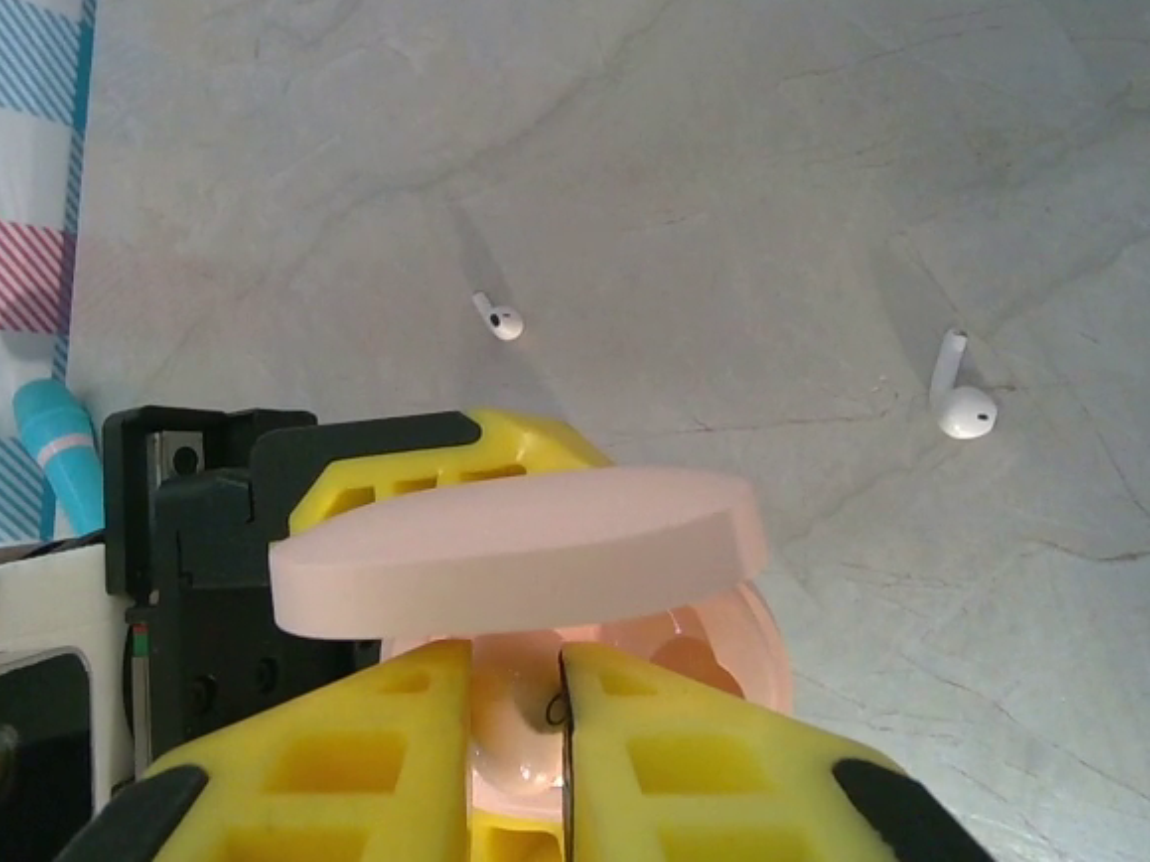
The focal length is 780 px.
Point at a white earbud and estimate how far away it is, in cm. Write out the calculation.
Pixel: (966, 414)
Edge pixels: (939, 350), (977, 438)
Size in pixels = √((977 - 939)² + (438 - 350)²) = 96 px
Actual size ≈ 2.9 cm
Distance from the camera = focal length × actual size / size in pixels = 780 × 2.9 / 96 = 23.6 cm
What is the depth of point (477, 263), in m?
0.358
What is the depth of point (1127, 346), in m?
0.214
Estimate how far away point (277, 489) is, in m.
0.128
